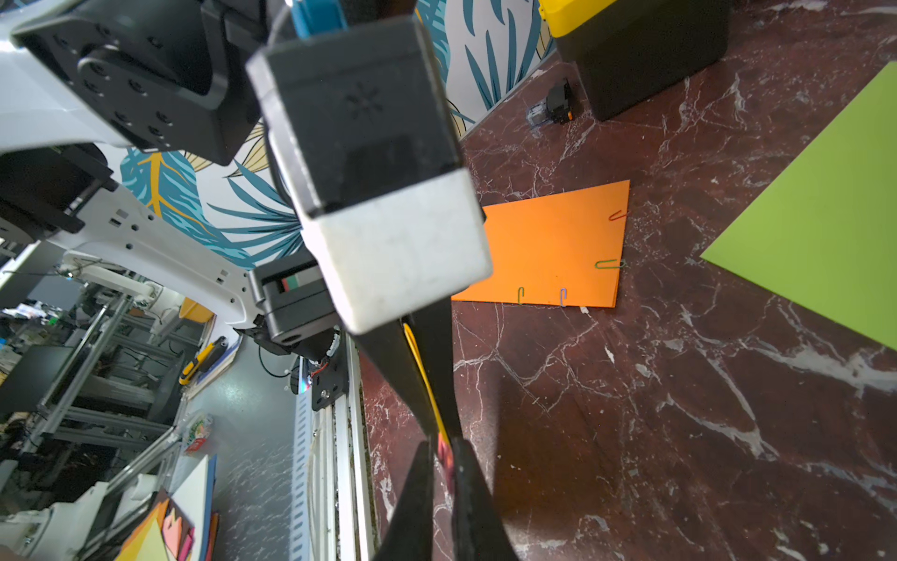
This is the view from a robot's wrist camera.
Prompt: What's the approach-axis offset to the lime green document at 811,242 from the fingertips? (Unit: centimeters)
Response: 16.8 centimetres.

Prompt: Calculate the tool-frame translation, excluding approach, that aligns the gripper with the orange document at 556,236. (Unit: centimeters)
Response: 13.7 centimetres to the right, then 4.2 centimetres down.

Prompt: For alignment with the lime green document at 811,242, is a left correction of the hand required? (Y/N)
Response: N.

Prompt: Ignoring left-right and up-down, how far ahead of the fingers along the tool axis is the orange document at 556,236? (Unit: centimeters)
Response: 30.0 centimetres.

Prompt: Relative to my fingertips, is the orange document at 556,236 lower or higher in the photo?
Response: Higher.

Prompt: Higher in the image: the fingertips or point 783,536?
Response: The fingertips.

